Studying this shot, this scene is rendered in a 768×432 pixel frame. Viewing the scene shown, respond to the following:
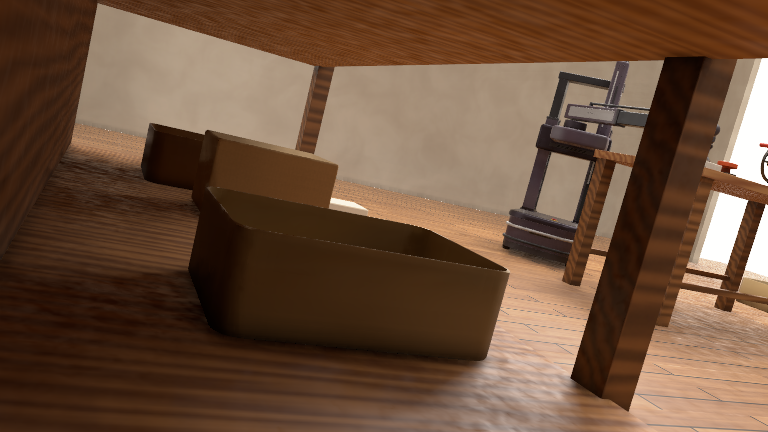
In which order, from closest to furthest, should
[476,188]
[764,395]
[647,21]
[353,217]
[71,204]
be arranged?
1. [647,21]
2. [353,217]
3. [71,204]
4. [764,395]
5. [476,188]

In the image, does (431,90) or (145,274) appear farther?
(431,90)

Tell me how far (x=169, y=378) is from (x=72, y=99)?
165.9cm

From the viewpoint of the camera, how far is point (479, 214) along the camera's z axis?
6517 millimetres

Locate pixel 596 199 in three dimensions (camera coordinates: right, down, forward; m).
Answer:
(1.102, -0.086, 3.333)

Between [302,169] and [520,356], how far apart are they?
2.915 feet

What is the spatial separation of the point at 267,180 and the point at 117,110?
14.128 feet

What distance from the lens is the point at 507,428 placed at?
2.737ft

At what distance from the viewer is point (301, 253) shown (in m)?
0.918

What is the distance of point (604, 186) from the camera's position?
3.335m

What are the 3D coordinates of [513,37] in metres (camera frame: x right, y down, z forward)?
(0.242, -0.334, 1.203)

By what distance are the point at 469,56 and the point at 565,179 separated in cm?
623.5

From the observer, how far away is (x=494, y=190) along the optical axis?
7147mm

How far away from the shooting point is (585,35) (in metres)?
1.045

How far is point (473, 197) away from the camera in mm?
7062

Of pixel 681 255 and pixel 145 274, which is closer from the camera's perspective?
pixel 145 274

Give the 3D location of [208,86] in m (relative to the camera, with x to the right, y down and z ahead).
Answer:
(-1.576, -1.163, 5.770)

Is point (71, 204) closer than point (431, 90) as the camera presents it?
Yes

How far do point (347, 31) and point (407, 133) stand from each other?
16.365 feet

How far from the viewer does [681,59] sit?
3.363 ft

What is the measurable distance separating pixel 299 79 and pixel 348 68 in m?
0.501

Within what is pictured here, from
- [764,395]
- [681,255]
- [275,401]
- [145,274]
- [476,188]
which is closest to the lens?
[275,401]

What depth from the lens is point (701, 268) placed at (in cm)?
677.9
